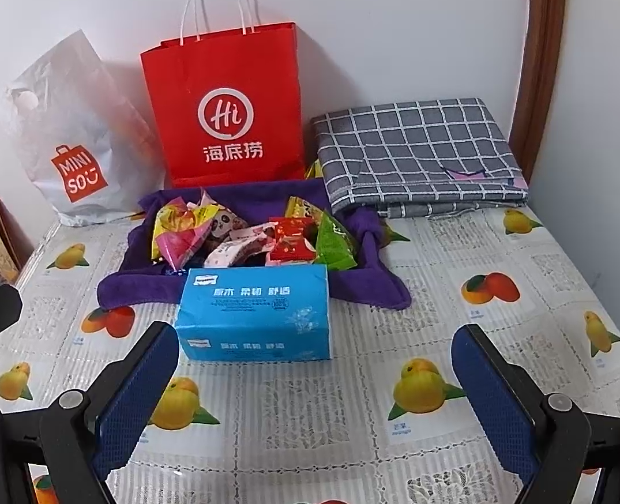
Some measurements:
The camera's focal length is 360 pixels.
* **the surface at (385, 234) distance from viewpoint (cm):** 49.5
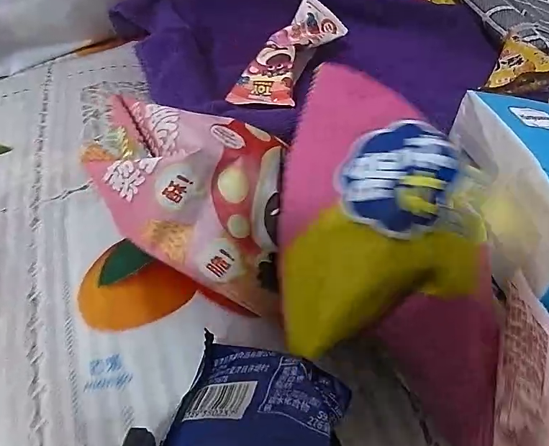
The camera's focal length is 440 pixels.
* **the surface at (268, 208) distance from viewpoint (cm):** 12.6
